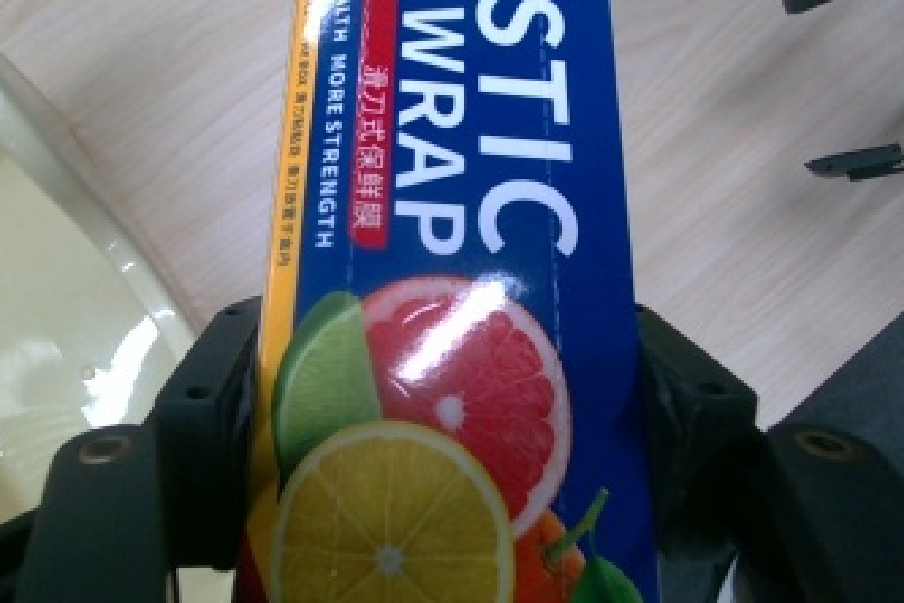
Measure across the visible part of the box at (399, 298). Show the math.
True span ~ 5.4 cm
Edges: (267, 298), (631, 298)
Apparent span = 631 - 267 = 364 px
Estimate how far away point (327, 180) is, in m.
0.090
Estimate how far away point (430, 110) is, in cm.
9.5
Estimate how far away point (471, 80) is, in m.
0.098
